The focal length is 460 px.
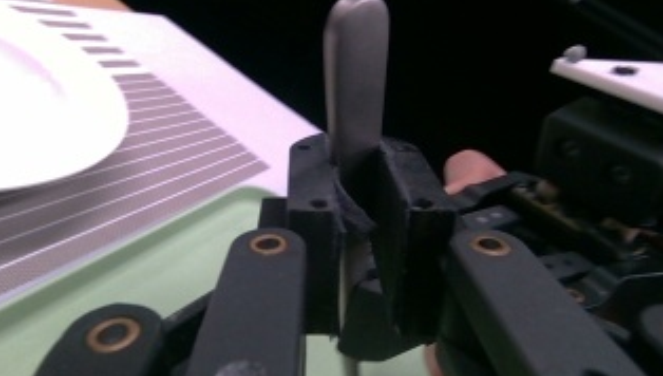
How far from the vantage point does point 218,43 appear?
3.905 feet

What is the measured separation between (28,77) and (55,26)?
15.1 cm

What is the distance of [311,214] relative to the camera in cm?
7.9

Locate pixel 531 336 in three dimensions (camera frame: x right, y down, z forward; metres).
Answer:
(0.023, 0.017, 0.055)

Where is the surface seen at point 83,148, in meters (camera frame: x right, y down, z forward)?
(-0.132, -0.021, 0.236)

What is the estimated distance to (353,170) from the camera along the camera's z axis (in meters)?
0.103

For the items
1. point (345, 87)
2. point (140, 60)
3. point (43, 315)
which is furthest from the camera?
point (140, 60)

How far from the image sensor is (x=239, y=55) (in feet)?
3.843

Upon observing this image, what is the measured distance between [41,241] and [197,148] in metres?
0.167

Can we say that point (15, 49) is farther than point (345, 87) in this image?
Yes

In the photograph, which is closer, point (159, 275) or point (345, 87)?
point (345, 87)

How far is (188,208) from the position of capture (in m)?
0.300

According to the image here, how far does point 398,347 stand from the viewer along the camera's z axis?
5.08 inches

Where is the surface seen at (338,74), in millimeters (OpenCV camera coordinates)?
(1, -23, 93)

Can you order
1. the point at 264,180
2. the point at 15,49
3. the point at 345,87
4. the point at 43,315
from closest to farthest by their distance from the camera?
1. the point at 345,87
2. the point at 43,315
3. the point at 15,49
4. the point at 264,180

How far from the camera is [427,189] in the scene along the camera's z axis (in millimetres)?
86

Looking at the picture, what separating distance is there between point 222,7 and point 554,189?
1.151m

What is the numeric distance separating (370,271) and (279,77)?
1078 millimetres

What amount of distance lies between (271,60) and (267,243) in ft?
3.687

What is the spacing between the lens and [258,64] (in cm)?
115.5

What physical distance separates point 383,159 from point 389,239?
1.9cm

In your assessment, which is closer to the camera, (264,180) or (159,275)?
(159,275)

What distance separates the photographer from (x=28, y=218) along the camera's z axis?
0.221 metres
